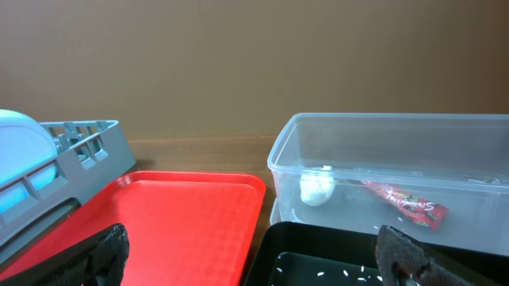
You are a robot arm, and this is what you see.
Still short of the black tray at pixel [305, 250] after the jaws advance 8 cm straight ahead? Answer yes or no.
yes
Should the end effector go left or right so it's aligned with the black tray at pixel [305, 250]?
right
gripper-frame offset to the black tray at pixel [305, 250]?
6.1 cm right / 16.8 cm down / 14.9 cm forward
